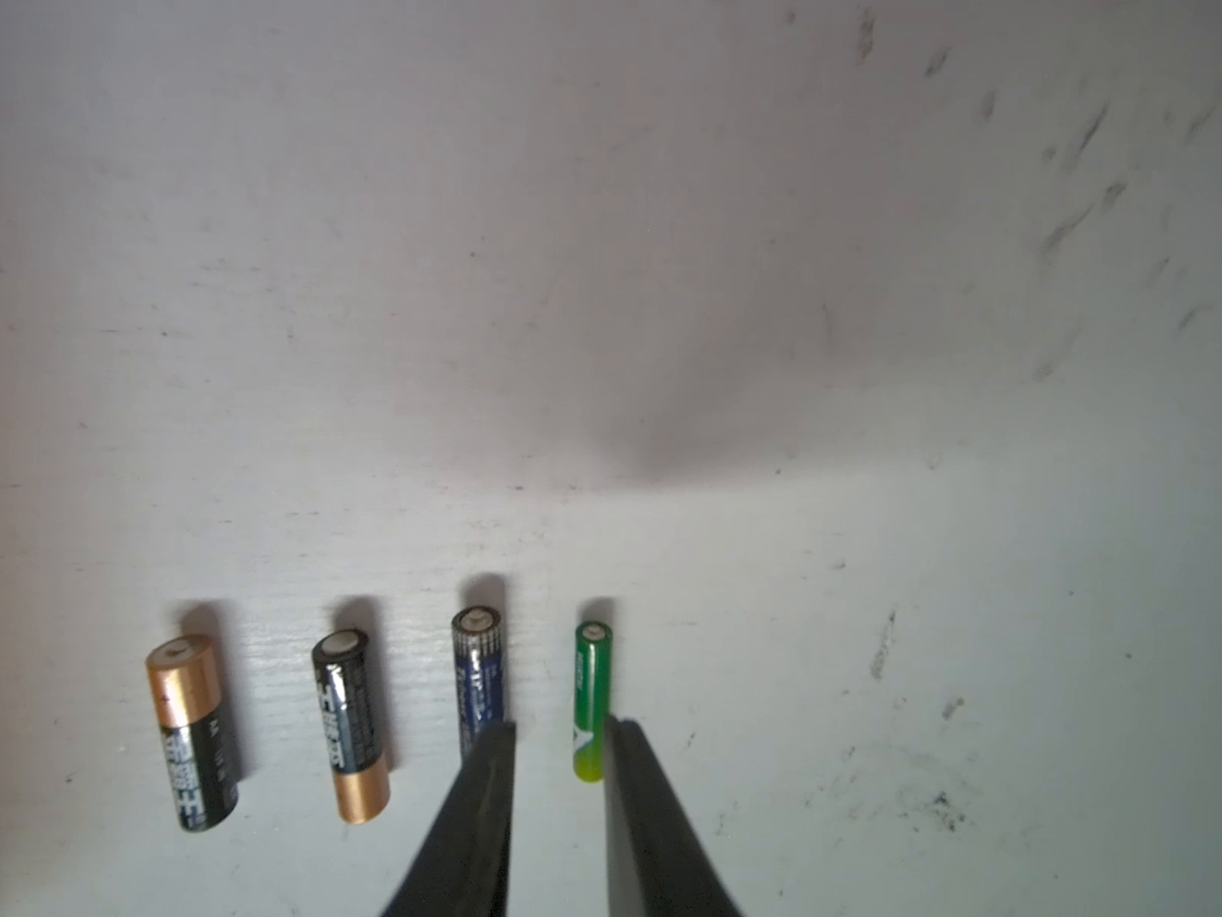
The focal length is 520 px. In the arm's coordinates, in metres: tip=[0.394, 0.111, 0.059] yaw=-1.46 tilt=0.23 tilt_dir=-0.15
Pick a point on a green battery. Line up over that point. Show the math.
Green battery: pixel (589, 699)
Going straight down, the gripper lands at: (544, 609)
Offset right in the image: about 0.012 m
Offset up in the image: about -0.020 m
Image right, in the arm's axes = (cos(yaw), sin(yaw)) = (cos(-1.46), sin(-1.46)) = (0.111, -0.994)
Image up, in the arm's axes = (-sin(yaw), cos(yaw)) = (0.994, 0.111)
Move = offset right * image right + offset up * image up = 0.012 * (0.111, -0.994) + (-0.020) * (0.994, 0.111) = (-0.019, -0.014) m
New position = tip + move = (0.394, 0.111) + (-0.019, -0.014) = (0.375, 0.097) m
Length of the move = sqrt((-0.019)^2 + (-0.014)^2) = 0.024 m
Lined up already (within 0.02 m)? 0.024 >= 0.02, so no
